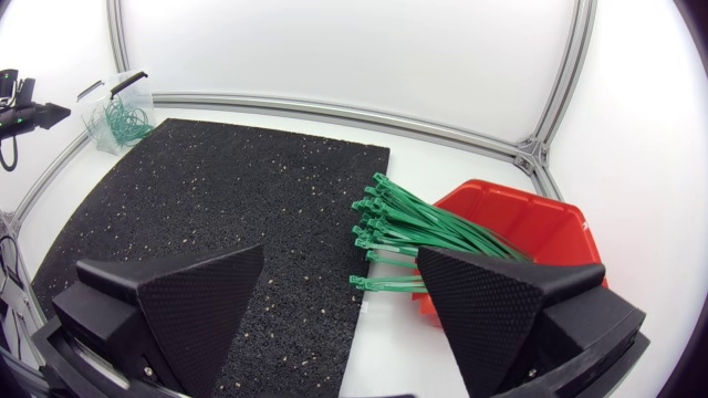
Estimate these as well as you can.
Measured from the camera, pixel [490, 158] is 0.521 metres away.
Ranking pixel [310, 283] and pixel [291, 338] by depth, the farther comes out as pixel [310, 283].
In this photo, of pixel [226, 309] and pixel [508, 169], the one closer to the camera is pixel [226, 309].
